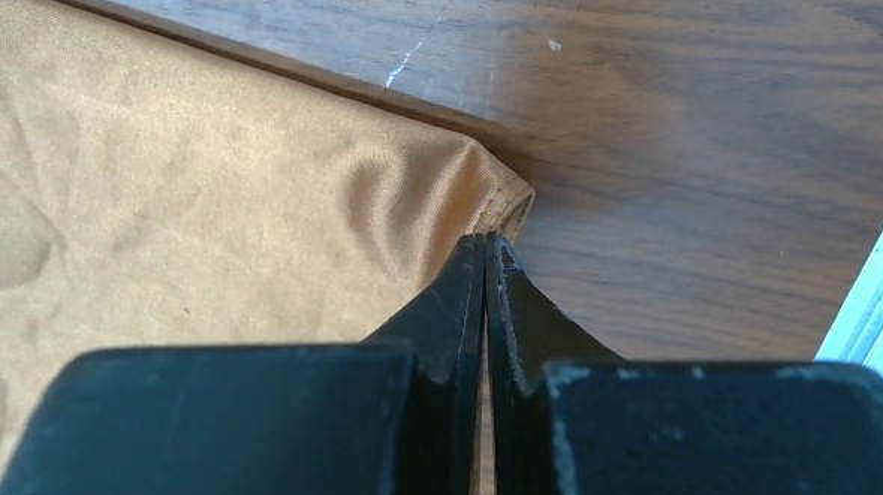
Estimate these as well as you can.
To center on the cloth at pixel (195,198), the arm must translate left.
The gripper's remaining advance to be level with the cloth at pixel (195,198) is 3.4 cm.
